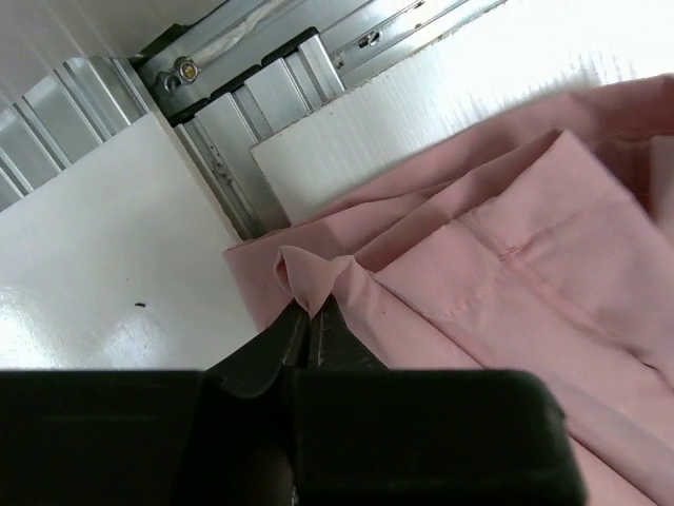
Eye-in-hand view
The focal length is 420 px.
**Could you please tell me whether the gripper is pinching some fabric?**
Yes, it is.

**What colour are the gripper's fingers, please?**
The gripper's fingers are black.

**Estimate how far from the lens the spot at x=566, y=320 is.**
16.6 cm

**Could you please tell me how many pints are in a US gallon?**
Eight pints.

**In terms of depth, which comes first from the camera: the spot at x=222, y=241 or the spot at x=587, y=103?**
the spot at x=587, y=103

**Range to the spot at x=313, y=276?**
14.1 cm

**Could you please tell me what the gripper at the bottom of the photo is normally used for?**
It is normally used for grasping and holding objects.

